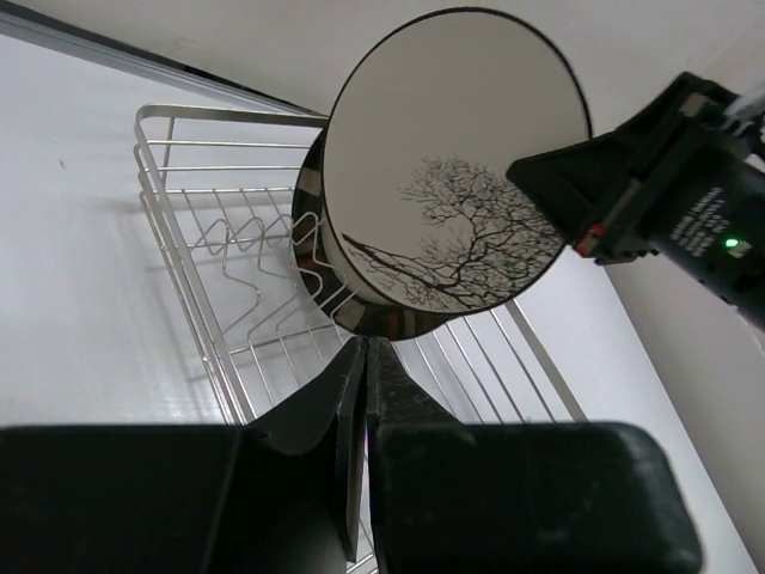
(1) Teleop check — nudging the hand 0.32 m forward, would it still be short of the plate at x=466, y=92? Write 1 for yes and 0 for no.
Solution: 0
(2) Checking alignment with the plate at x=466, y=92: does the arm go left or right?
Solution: Right.
